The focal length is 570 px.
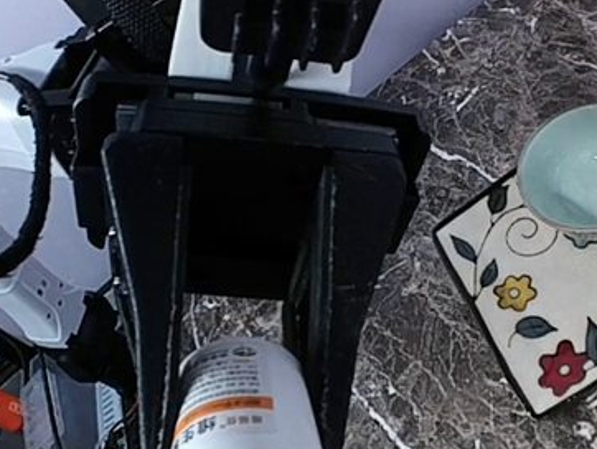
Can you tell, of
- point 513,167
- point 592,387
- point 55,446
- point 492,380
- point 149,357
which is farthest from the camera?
point 55,446

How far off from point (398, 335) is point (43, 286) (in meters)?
0.337

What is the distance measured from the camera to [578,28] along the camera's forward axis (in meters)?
0.561

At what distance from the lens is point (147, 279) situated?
119 mm

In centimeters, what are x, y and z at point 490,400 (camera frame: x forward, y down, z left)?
(40.4, 13.3, -14.9)

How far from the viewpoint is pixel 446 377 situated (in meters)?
0.439

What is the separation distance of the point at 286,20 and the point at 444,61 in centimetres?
60.6

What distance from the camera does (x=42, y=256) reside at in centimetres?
76.3

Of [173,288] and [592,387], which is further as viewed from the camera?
[592,387]

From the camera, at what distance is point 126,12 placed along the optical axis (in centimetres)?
19.9

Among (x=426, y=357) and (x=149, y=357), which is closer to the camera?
(x=149, y=357)

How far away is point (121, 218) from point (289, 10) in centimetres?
5.8

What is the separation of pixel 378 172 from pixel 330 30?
0.136 feet

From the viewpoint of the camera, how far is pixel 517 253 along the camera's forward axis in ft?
1.485

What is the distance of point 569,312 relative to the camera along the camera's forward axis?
0.396m

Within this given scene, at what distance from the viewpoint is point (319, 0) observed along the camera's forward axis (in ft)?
0.339

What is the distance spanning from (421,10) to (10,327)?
774 mm

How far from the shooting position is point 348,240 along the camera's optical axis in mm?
131

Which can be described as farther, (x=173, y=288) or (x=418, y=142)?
(x=418, y=142)

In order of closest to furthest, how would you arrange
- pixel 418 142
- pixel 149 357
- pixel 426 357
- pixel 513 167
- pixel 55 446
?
pixel 149 357, pixel 418 142, pixel 426 357, pixel 513 167, pixel 55 446

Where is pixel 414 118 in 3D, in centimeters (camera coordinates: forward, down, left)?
(16.1, -3.1, -3.4)

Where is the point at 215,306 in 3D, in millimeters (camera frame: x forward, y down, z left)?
(650, 95, 97)

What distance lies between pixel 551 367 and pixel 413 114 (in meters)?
0.299
